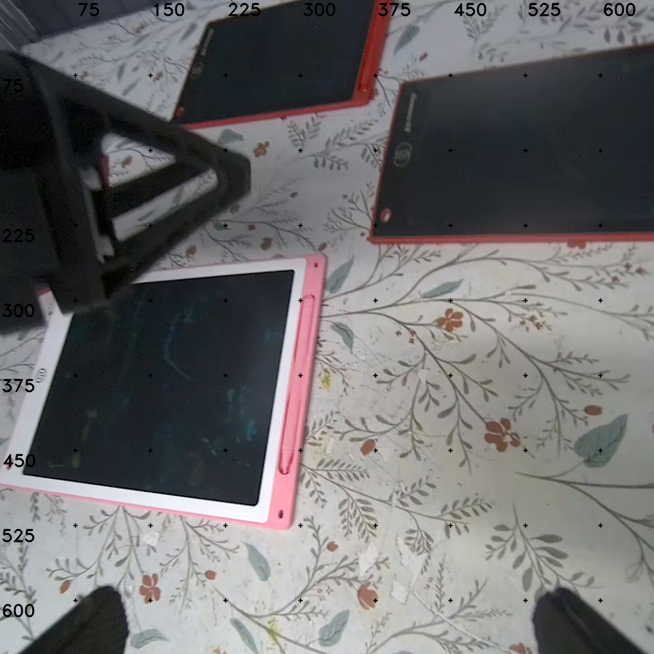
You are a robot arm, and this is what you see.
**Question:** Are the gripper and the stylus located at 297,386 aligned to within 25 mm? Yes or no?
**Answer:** no

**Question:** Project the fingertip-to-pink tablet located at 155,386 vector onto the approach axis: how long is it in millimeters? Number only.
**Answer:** 236

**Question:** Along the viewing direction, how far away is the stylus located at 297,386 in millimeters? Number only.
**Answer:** 299

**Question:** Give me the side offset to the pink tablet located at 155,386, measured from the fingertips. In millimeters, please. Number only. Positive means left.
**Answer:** +148

